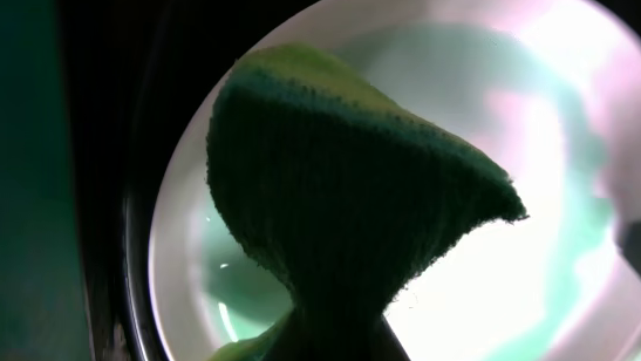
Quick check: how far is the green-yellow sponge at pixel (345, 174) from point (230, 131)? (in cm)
2.6cm.

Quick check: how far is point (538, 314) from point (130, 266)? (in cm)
15.4cm.

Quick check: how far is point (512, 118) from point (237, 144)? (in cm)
10.1cm.

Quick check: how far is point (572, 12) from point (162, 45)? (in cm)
13.0cm.

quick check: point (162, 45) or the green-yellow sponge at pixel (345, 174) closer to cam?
The green-yellow sponge at pixel (345, 174).

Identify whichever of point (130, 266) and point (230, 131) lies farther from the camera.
Point (130, 266).

